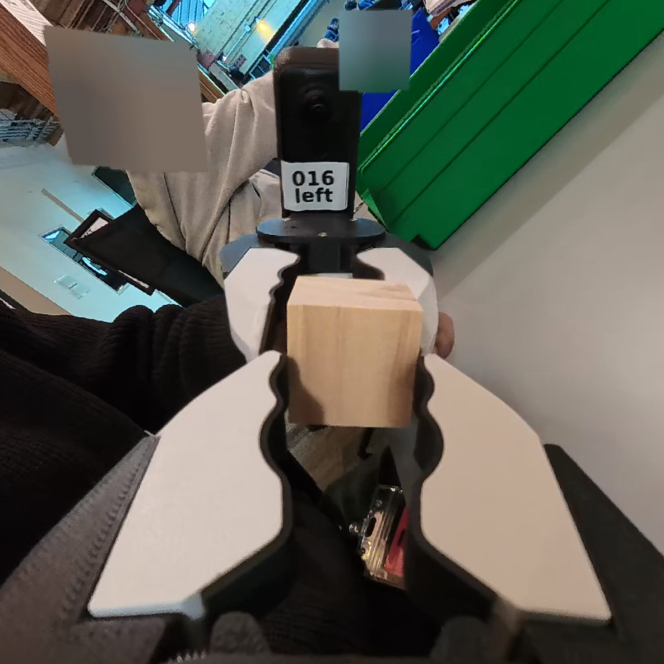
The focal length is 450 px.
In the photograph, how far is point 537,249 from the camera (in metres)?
0.306

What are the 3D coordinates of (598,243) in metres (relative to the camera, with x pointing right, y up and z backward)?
(0.156, 0.049, -0.262)

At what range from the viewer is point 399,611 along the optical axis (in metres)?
0.241

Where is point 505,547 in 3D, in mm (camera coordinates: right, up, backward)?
(28, -35, -67)

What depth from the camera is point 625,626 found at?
5.5 centimetres

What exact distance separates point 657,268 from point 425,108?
9.14 inches

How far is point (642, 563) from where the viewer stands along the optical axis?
0.064 meters

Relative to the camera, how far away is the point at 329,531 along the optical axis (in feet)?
1.040

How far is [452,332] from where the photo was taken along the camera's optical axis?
30.3 cm

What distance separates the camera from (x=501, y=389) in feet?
0.786

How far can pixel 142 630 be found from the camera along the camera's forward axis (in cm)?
5.7

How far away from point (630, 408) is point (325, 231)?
0.562ft

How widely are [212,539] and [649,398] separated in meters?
0.178

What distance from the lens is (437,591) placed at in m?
0.067

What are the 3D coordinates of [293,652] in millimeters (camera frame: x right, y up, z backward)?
(-20, -167, -217)

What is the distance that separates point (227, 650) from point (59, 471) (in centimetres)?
28.0
